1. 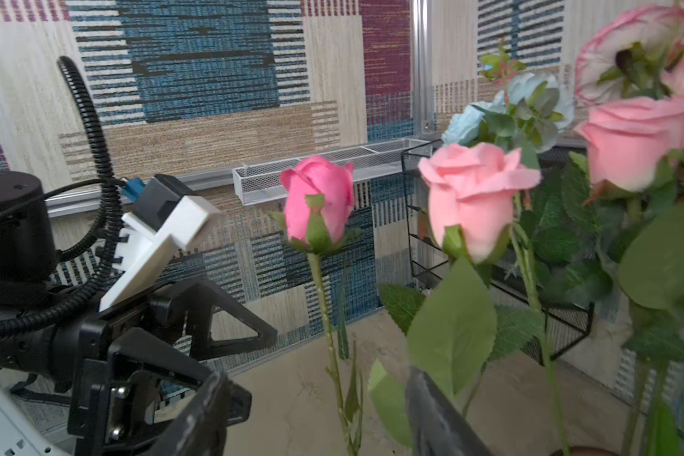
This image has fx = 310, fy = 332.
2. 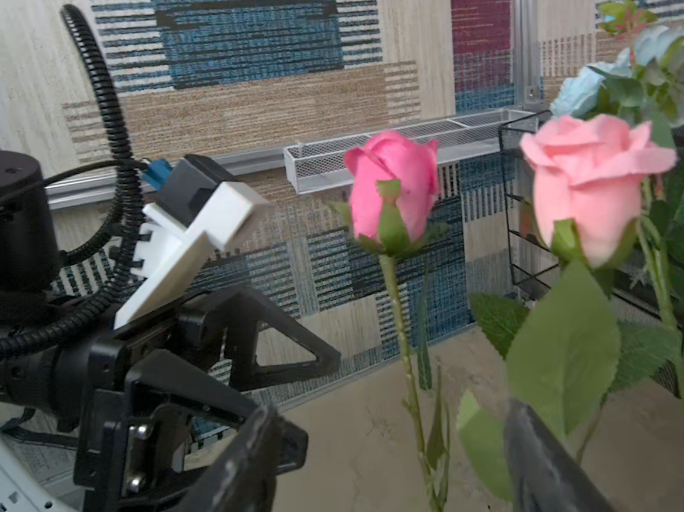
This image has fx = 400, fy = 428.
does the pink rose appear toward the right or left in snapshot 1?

right

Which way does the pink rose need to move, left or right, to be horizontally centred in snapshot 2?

left

